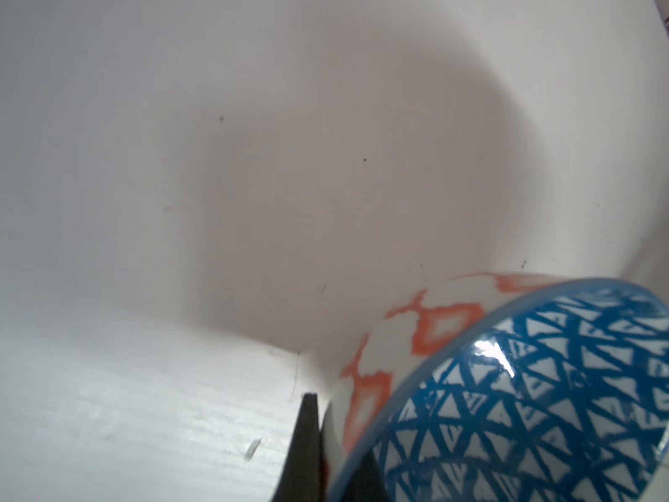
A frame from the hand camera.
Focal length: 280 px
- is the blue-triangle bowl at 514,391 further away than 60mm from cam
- yes
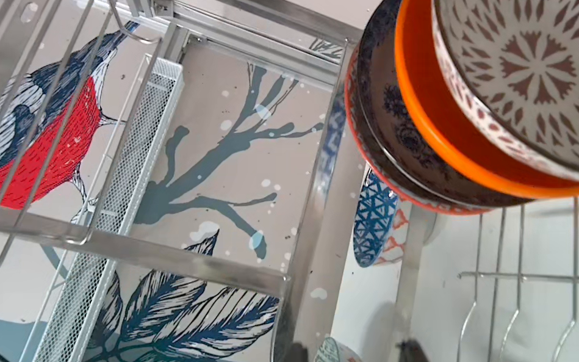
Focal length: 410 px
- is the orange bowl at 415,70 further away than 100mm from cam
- yes
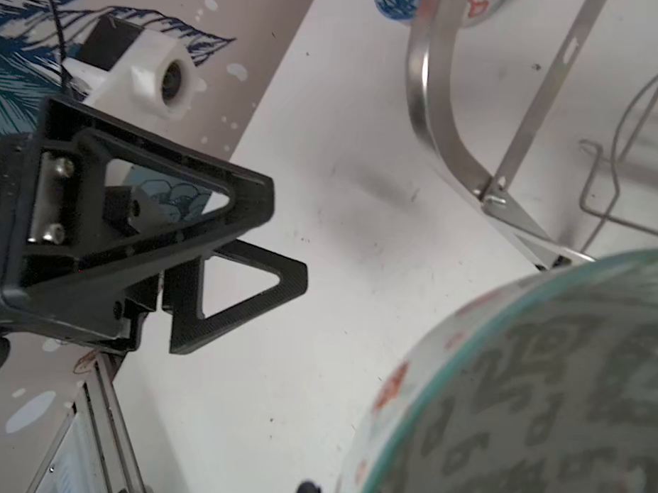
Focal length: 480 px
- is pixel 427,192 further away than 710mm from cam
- no
